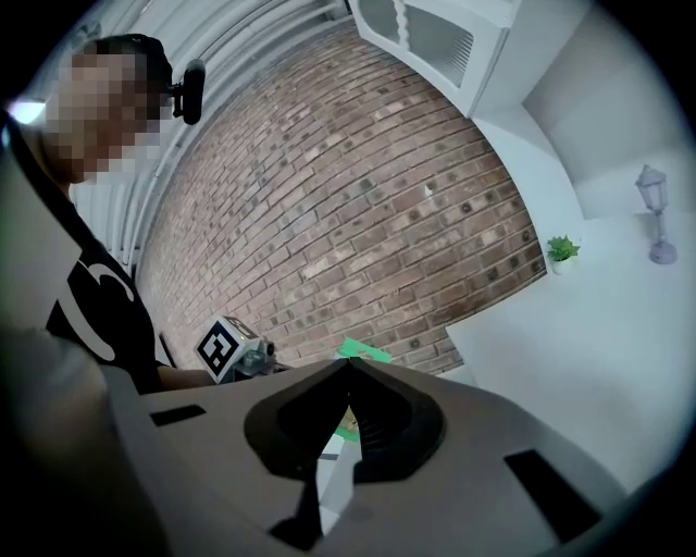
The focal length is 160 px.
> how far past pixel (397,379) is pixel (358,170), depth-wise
448 millimeters
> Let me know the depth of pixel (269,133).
594 millimeters
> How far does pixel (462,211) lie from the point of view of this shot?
458 millimeters
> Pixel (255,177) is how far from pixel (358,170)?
492 millimeters
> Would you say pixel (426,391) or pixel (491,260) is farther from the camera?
Pixel (491,260)
